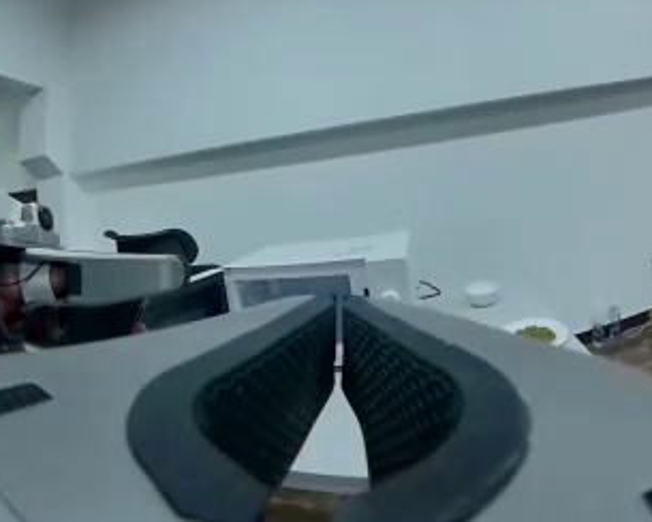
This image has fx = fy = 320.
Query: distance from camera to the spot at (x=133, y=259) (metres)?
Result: 0.194 metres from the camera.
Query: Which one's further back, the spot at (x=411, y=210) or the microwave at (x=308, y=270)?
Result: The spot at (x=411, y=210) lies farther out.
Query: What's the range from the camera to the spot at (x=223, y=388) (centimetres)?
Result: It's roughly 6.6 centimetres from the lens.
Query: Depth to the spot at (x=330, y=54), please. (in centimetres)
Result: That's 147.0 centimetres.
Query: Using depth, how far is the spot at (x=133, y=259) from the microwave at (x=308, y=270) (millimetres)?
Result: Straight line: 530 millimetres.
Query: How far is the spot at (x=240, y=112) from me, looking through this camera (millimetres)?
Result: Its depth is about 1655 millimetres.
